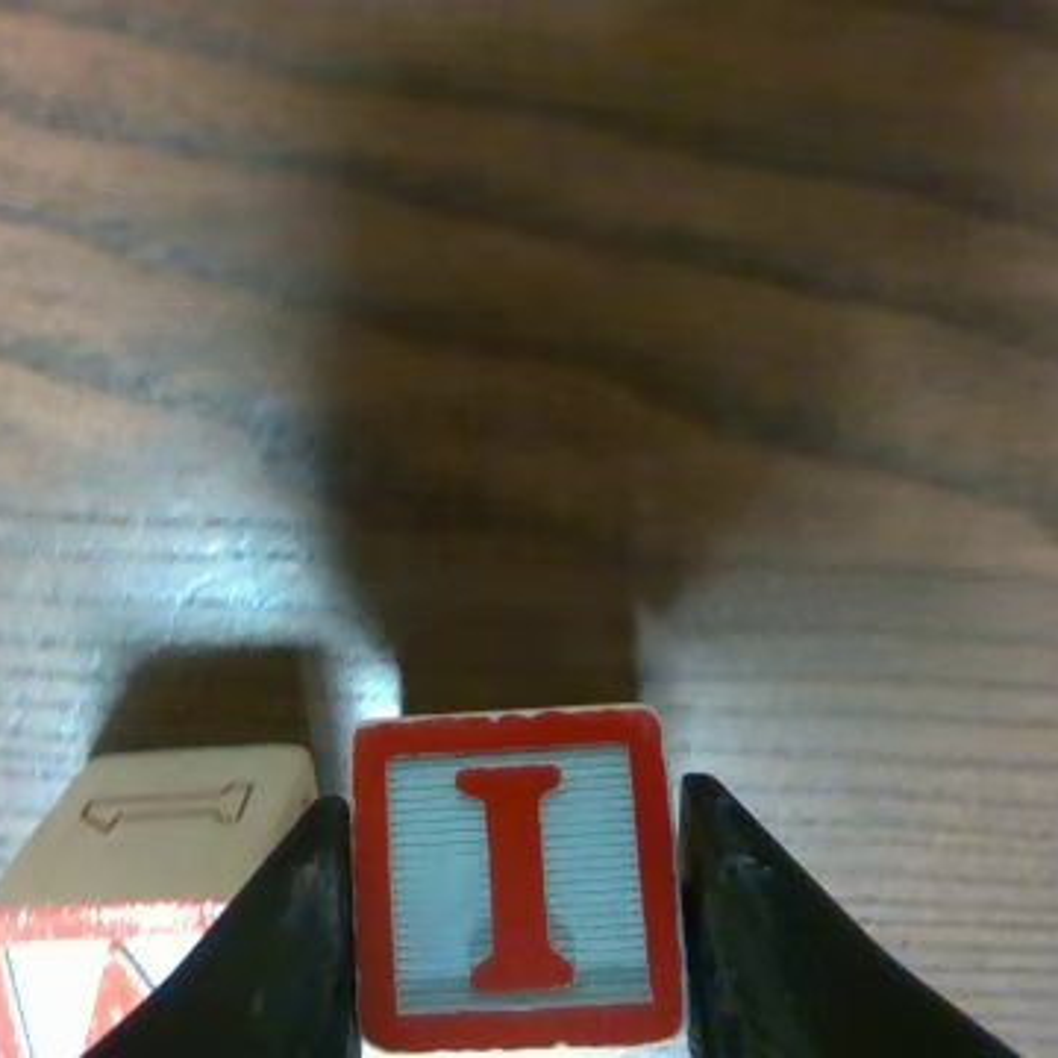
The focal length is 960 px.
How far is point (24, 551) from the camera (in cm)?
11.3
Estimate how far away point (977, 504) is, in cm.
11.2
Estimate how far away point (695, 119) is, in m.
0.101
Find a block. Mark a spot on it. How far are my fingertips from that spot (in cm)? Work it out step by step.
Where the fingertips would meet: pixel (491, 875), depth: about 9.5 cm
Block: pixel (512, 812), depth: about 8.6 cm
Ahead = object depth - fingertip depth = 8.6 - 9.5 = -0.9 cm
Right of the fingertips: about 0.2 cm
Down from the fingertips: about -0.9 cm
Distance = sqrt(ahead^2 + right^2 + down^2) = sqrt((-0.9)^2 + 0.2^2 + (-0.9)^2) = 1.3 cm
